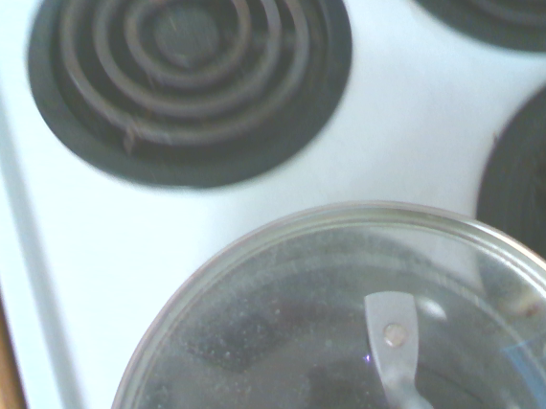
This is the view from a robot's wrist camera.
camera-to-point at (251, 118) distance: 32.5 centimeters
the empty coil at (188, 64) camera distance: 33.1 centimeters
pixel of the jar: can't see any jar
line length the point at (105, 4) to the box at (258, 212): not in this picture
